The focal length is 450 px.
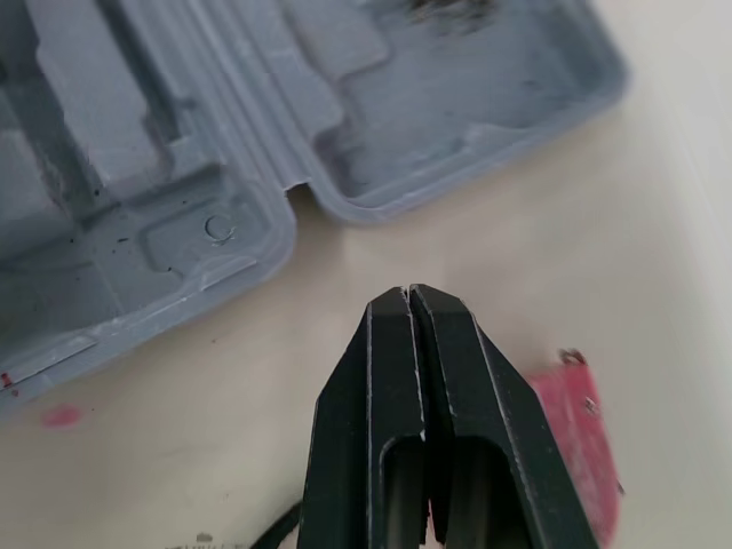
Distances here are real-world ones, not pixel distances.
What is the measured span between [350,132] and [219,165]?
4.1 cm

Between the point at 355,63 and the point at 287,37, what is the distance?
0.022 metres

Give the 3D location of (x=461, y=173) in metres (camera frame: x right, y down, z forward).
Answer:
(0.029, -0.031, 0.138)

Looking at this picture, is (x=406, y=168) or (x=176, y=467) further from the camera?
(x=406, y=168)

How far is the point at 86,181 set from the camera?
121 mm

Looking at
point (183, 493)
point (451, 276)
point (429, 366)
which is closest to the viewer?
point (429, 366)

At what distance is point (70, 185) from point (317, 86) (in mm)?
74

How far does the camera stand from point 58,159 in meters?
0.121

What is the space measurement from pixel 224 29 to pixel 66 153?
5.7 cm

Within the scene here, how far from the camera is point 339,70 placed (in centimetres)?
13.8

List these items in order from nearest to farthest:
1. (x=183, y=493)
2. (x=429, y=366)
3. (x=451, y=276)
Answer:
(x=429, y=366)
(x=183, y=493)
(x=451, y=276)

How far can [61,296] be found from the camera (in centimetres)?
11.4

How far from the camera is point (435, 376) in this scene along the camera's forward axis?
2.55 inches

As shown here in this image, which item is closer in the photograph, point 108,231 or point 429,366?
point 429,366

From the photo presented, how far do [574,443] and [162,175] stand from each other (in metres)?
0.135

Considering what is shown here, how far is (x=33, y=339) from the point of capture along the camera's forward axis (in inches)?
4.24

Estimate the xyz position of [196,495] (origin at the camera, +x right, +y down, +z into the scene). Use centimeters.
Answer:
(-4.2, 5.5, 11.1)

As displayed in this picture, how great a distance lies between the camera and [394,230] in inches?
5.22

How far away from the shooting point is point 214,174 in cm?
12.4

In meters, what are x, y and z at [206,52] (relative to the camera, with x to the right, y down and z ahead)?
(-0.046, -0.064, 0.127)

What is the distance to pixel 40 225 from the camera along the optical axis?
0.113 m

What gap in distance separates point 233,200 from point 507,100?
0.097m
